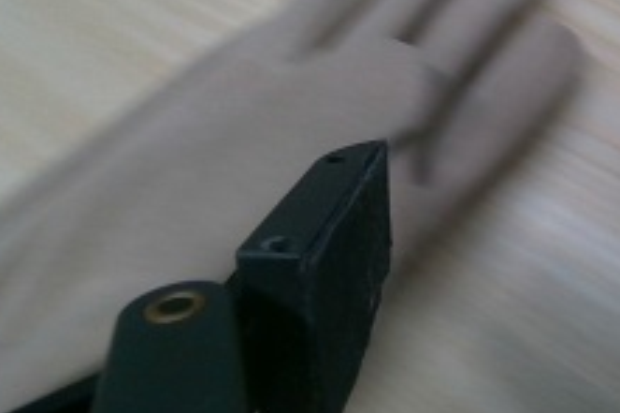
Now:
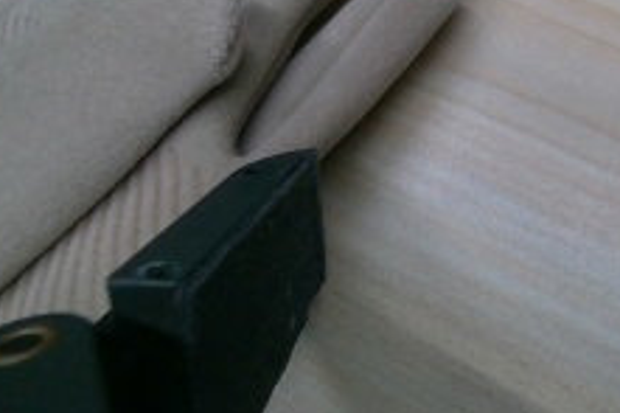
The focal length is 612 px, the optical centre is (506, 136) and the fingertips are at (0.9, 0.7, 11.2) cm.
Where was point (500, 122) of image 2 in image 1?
[604, 170]
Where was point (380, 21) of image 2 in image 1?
[516, 83]
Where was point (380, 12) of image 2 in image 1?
[516, 76]
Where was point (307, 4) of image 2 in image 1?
[461, 66]
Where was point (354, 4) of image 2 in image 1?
[497, 68]
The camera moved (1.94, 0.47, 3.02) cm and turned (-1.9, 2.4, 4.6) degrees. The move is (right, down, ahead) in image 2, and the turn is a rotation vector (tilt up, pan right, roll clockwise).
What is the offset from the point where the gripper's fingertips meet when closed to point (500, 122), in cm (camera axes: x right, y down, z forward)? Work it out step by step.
Match in image 1: (604, 170)
Lens distortion: small
With the camera's turn undone = (604, 170) rotated by (1.9, -2.4, -4.6) degrees = (579, 143)
Parallax in x = 579 − 500 = 79 px
Pixels from centre = 579 − 506 = 73 px
Depth = (focal length × move right − pixels from centre × move ahead) ÷ parallax = (612 × 1.94 − 73 × 3.02) ÷ 79 = (1187.28 − 220.46) ÷ 79 = 966.82 ÷ 79 = 12.2 cm
Right of the camera = (x − centre x) × depth ÷ focal length = (500 − 506) × 12.2 ÷ 612 = -0.1 cm
Down from the camera = (y − centre y) × depth ÷ focal length = (122 − 136) × 12.2 ÷ 612 = -0.3 cm
From the fingertips = (right, down, depth) − fingertips = (-0.1, -0.3, 12.2) − (0.9, 0.7, 11.2) = (-1.0, -1.0, 1.0) cm
Between the fingers? maybe
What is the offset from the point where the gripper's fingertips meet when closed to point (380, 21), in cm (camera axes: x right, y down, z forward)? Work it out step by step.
Match in image 1: (516, 83)
Lens distortion: small
With the camera's turn undone = (516, 83) rotated by (1.9, -2.4, -4.6) degrees = (485, 63)
Parallax in x = 485 − 380 = 105 px
Pixels from centre = 485 − 506 = -21 px
Depth = (focal length × move right − pixels from centre × move ahead) ÷ parallax = (612 × 1.94 − (-21) × 3.02) ÷ 105 = (1187.28 − (-63.42)) ÷ 105 = 1250.7 ÷ 105 = 11.9 cm
Right of the camera = (x − centre x) × depth ÷ focal length = (380 − 506) × 11.9 ÷ 612 = -2.5 cm
Down from the camera = (y − centre y) × depth ÷ focal length = (21 − 136) × 11.9 ÷ 612 = -2.2 cm
From the fingertips = (right, down, depth) − fingertips = (-2.5, -2.2, 11.9) − (0.9, 0.7, 11.2) = (-3.4, -2.9, 0.7) cm
Between the fingers? no
